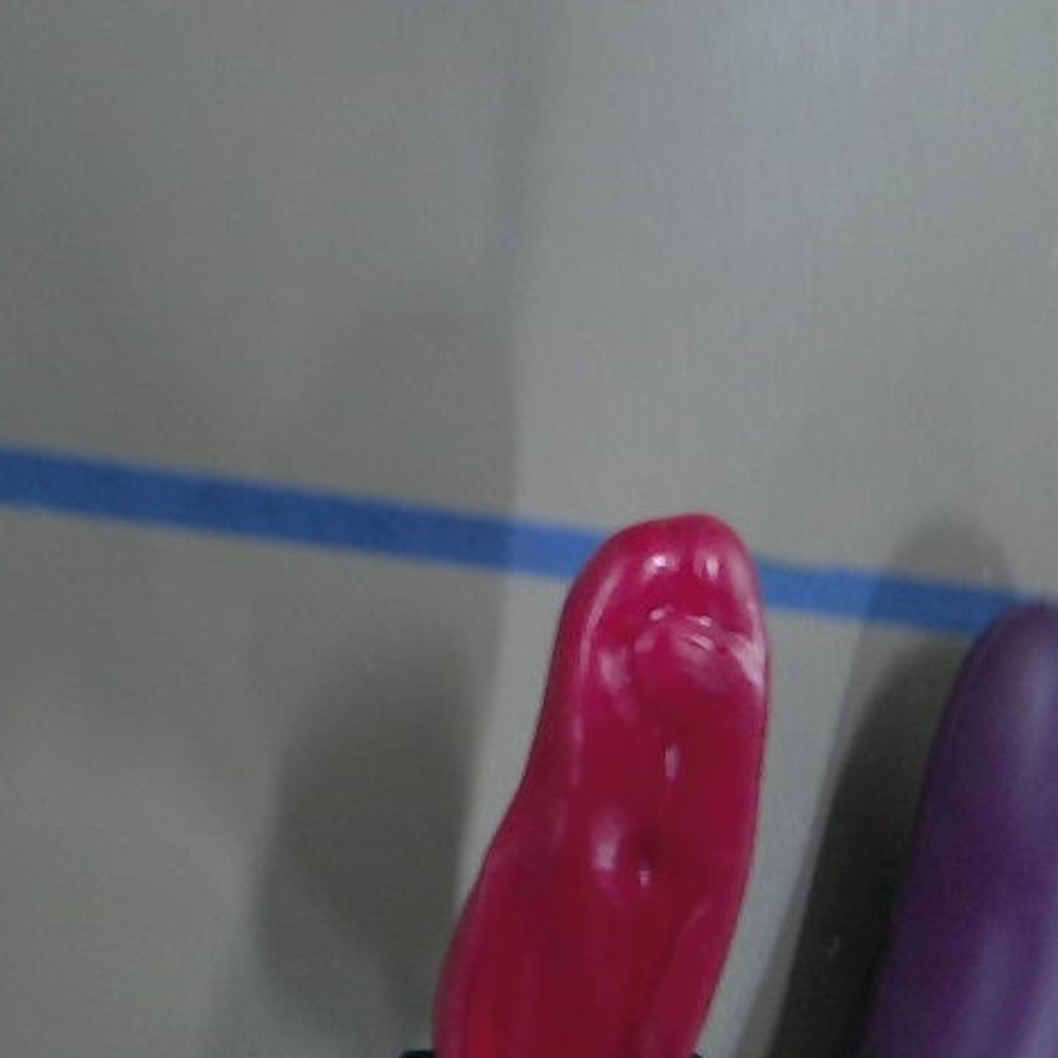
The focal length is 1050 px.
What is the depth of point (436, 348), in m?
0.18
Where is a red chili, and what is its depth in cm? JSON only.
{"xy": [601, 914], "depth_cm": 13.2}
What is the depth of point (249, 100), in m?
0.17
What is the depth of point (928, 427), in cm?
19.2
